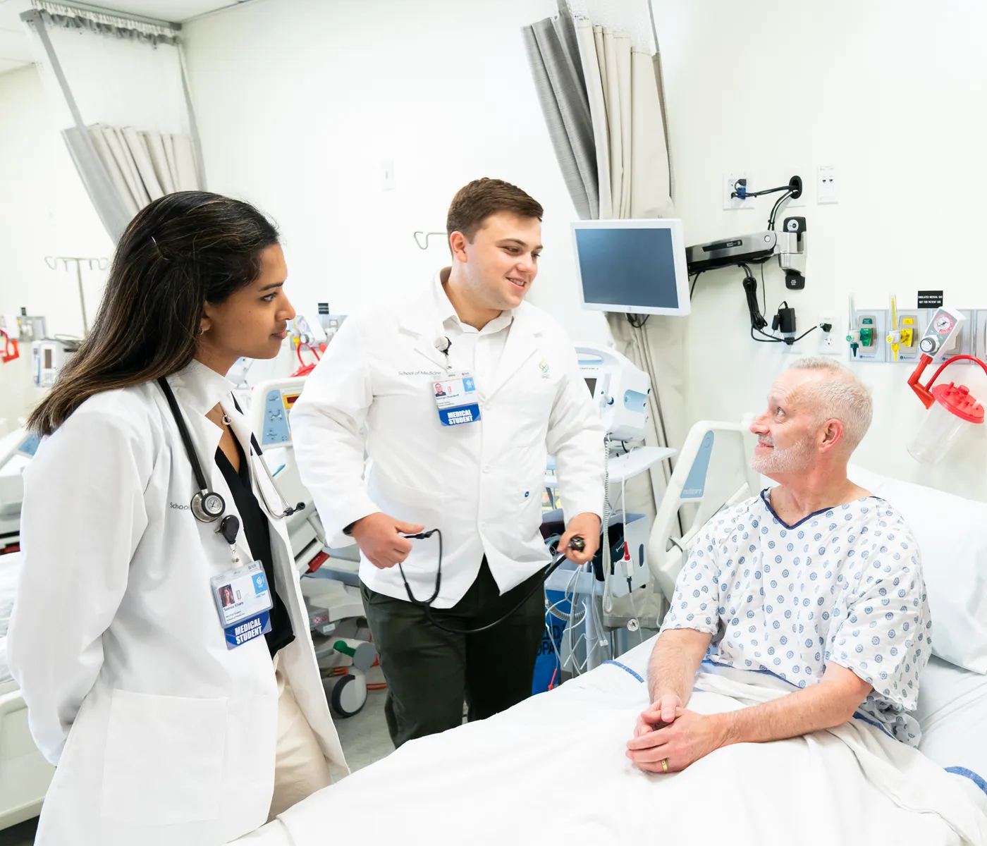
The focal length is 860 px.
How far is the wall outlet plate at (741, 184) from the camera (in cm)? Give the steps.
Edge pixels: (741, 173), (741, 209)
Real size ~ 12.1 cm
Apparent size = 209 - 173 = 36 px
Distance = focal length * real size / apparent size = 860 * 12.1 / 36 = 289.1 cm
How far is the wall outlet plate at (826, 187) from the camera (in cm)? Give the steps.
Edge pixels: (827, 165), (827, 204)
Real size ~ 12.2 cm
Apparent size = 204 - 165 = 39 px
Distance = focal length * real size / apparent size = 860 * 12.2 / 39 = 269.0 cm
